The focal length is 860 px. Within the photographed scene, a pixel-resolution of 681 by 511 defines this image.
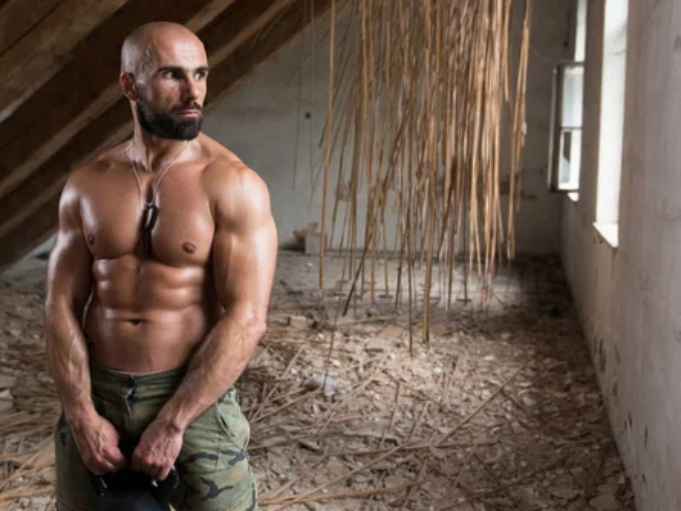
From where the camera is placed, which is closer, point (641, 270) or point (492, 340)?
point (641, 270)

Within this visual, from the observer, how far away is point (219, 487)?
5.29 ft

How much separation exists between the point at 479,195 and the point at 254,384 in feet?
6.60

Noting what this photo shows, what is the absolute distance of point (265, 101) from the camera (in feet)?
25.8

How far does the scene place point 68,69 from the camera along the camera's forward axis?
375 cm

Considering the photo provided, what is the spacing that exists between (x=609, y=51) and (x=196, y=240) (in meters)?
3.19

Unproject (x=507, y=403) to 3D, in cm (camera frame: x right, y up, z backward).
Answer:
(71, -63, -373)

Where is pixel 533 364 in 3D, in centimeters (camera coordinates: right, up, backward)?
(95, -54, -430)

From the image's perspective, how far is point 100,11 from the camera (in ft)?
8.94

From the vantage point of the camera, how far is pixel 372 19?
1943 mm

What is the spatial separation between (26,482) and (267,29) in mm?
2933

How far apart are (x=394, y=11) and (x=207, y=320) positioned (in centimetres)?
83

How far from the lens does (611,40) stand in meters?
4.17

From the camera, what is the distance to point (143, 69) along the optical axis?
152 centimetres

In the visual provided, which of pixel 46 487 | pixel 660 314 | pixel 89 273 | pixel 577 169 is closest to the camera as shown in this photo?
pixel 89 273

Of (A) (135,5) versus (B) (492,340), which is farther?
(B) (492,340)

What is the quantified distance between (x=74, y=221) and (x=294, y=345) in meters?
3.06

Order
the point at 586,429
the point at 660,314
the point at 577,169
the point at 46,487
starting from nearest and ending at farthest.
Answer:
1. the point at 660,314
2. the point at 46,487
3. the point at 586,429
4. the point at 577,169

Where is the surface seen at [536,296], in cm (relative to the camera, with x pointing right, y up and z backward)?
(131, -27, -588)

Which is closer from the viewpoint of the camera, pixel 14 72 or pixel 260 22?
pixel 14 72

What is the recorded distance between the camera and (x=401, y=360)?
4373 mm

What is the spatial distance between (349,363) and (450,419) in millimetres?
922

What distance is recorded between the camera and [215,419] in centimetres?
161
